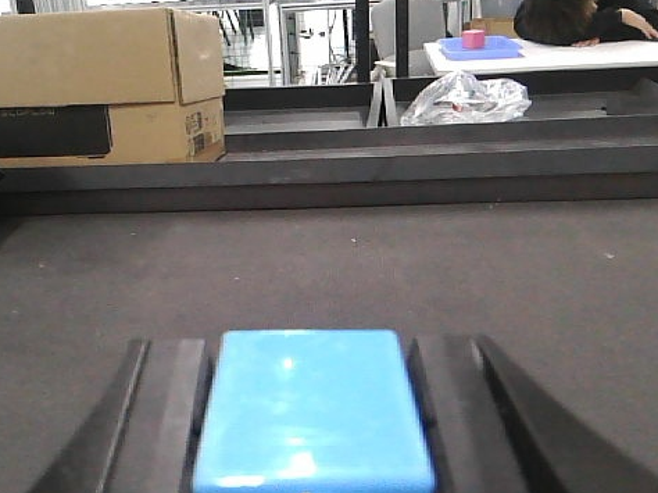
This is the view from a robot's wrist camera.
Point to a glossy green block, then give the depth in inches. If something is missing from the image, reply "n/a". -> n/a
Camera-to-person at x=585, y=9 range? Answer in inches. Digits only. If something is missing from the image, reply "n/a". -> 84.7
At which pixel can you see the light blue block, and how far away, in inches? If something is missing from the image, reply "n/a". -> x=314, y=425, 3.6 inches
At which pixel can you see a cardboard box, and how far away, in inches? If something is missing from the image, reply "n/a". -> x=43, y=85, 37.4 inches
